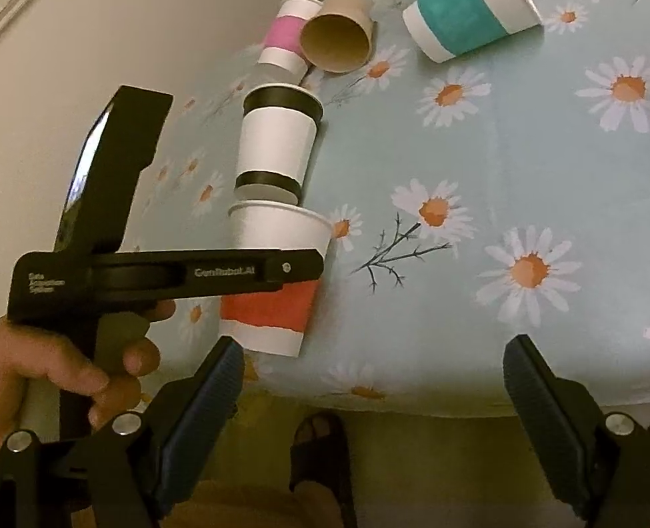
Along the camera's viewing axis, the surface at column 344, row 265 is 0.279 m out.
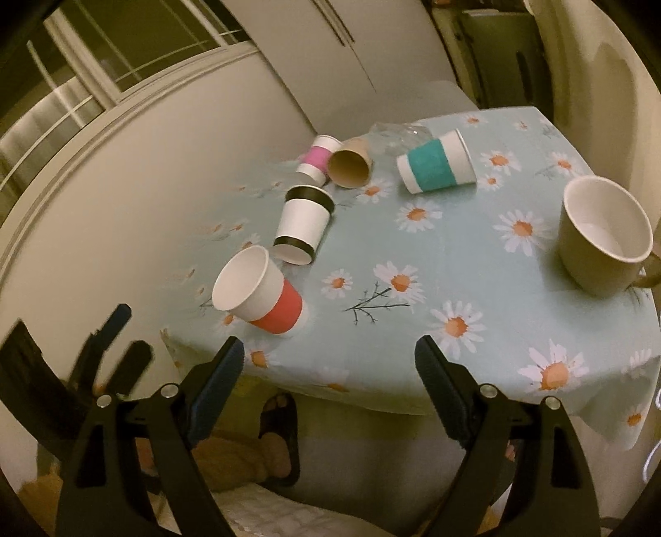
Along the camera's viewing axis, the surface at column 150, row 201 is 0.698 m out.
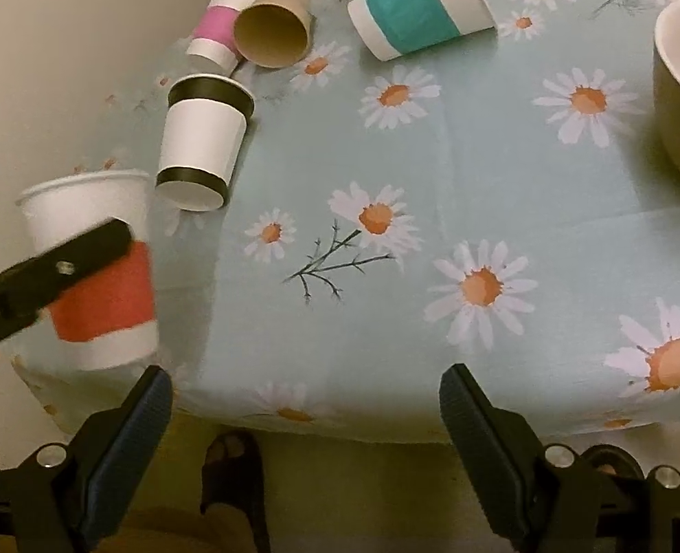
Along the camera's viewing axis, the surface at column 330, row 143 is 0.283 m out.
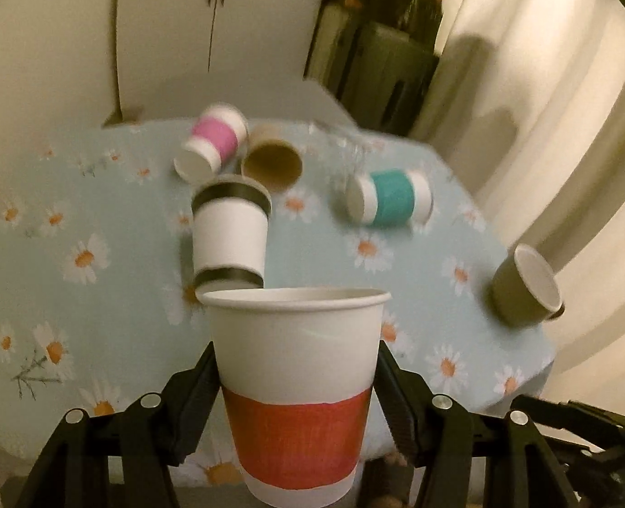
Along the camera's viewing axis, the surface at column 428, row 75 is 0.920 m out.
